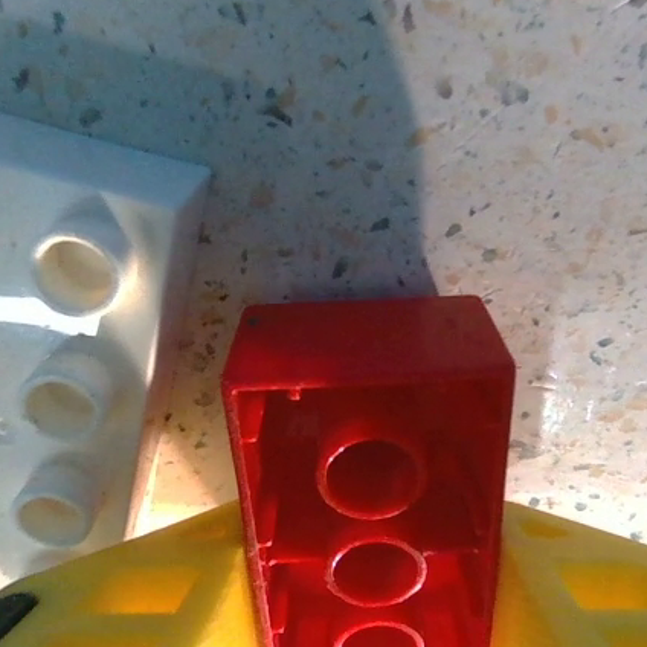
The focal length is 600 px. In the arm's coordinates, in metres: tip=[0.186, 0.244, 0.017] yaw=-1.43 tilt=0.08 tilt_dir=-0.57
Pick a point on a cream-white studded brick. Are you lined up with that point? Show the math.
Cream-white studded brick: at (12, 395)
Spot straight below the gripper: (374, 531)
Offset right in the picture ≈ -0.041 m
Offset up in the picture ≈ 0.033 m
Picture right, in the arm's axes = (cos(yaw), sin(yaw)) = (cos(-1.43), sin(-1.43)) = (0.140, -0.990)
Picture up, in the arm's axes = (-sin(yaw), cos(yaw)) = (0.990, 0.140)
Move = offset right · picture right + offset up · picture up = -0.041 · (0.140, -0.990) + 0.033 · (0.990, 0.140) = (0.027, 0.045) m
Target = tip + move = (0.186, 0.244) + (0.027, 0.045) = (0.213, 0.289) m
Length of the move = √(0.027² + 0.045²) = 0.052 m
Lined up (within 0.02 m)? 0.052 ≥ 0.02, so no
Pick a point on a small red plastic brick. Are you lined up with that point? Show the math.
Small red plastic brick: at (371, 441)
Spot straight below the gripper: (374, 531)
Offset right in the picture ≈ -0.001 m
Offset up in the picture ≈ 0.024 m
Picture right, in the arm's axes = (cos(yaw), sin(yaw)) = (cos(-1.43), sin(-1.43)) = (0.140, -0.990)
Picture up, in the arm's axes = (-sin(yaw), cos(yaw)) = (0.990, 0.140)
Move = offset right · picture right + offset up · picture up = -0.001 · (0.140, -0.990) + 0.024 · (0.990, 0.140) = (0.024, 0.004) m
Target = tip + move = (0.186, 0.244) + (0.024, 0.004) = (0.210, 0.248) m
Length of the move = √(0.024² + 0.004²) = 0.024 m
Lined up (within 0.02 m)? 0.024 ≥ 0.02, so no
